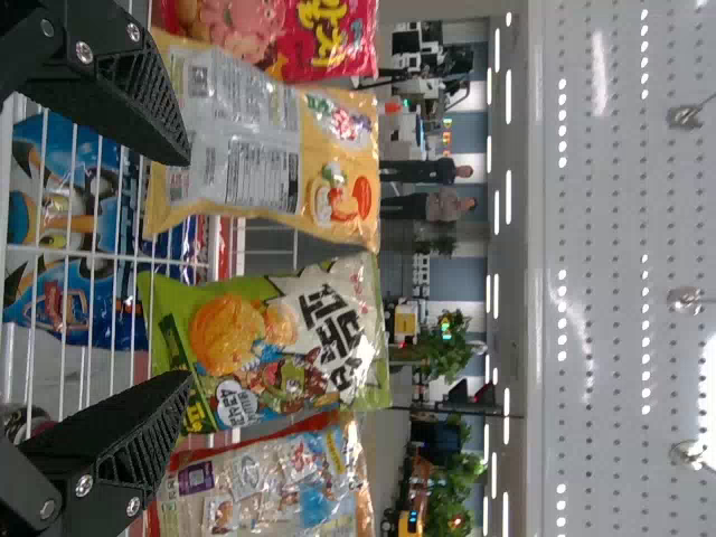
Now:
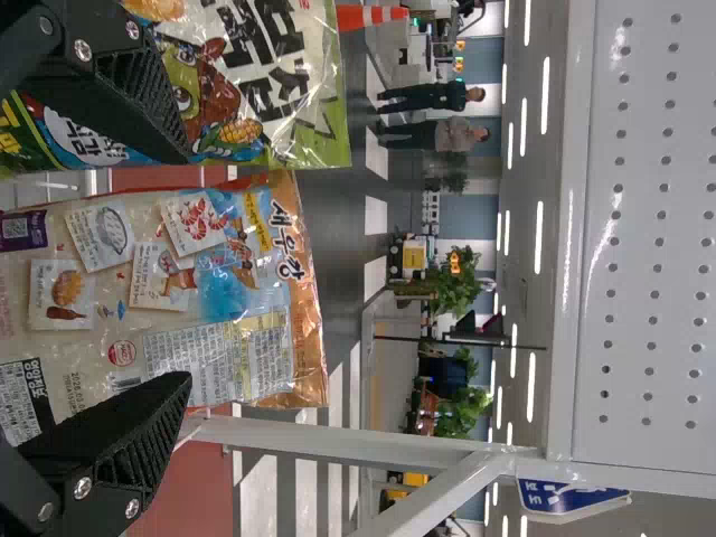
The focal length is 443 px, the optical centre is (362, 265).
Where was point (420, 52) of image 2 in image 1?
[410, 129]
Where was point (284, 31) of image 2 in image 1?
[353, 333]
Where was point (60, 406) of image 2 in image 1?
out of view
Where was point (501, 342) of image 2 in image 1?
[494, 412]
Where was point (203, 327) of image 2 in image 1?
[302, 531]
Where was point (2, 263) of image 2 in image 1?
[189, 501]
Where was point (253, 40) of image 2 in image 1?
[336, 344]
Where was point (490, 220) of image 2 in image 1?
[479, 283]
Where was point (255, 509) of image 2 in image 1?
out of view
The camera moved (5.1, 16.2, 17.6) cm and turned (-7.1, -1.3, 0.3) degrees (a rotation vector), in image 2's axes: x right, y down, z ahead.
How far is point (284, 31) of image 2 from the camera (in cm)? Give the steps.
Same point in image 1: (353, 333)
Lens distortion: small
With the camera's turn undone = (353, 333) rotated by (7.1, 1.3, -0.3) degrees = (363, 278)
Parallax in y = 278 - 31 = 247 px
Pixels from centre = 278 - 265 = 13 px
Depth = (focal length * move down - pixels from centre * move ahead) / parallax = (443 * 16.2 - 13 * 17.6) / 247 = (7176.6 - 228.8) / 247 = 6947.8 / 247 = 28.1 cm
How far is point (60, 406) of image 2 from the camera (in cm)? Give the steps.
Same point in image 1: out of view, so can't triangulate
Depth ~ 24.9 cm
